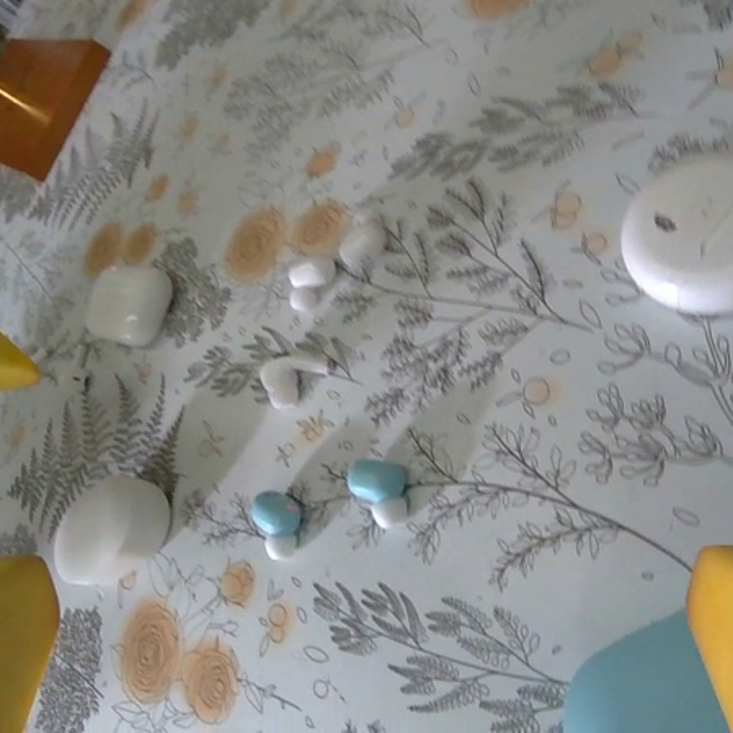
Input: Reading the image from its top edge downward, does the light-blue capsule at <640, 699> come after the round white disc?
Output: yes
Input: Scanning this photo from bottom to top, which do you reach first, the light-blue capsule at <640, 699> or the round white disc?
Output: the light-blue capsule
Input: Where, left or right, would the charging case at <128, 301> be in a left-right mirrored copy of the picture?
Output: right
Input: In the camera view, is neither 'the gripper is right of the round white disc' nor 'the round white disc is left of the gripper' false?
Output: no
